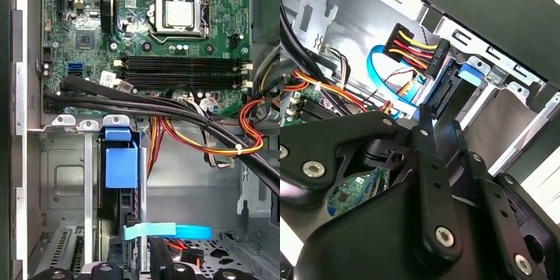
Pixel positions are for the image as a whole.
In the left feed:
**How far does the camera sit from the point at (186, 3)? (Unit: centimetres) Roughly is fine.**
Approx. 33 centimetres

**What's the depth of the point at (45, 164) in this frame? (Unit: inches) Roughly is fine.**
Approx. 13 inches

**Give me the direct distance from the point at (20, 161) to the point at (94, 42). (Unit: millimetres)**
Approx. 198 millimetres

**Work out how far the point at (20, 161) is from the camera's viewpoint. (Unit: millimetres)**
Approx. 165 millimetres

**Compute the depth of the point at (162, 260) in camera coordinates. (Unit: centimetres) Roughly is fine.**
Approx. 12 centimetres

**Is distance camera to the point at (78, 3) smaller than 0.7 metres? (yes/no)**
Yes

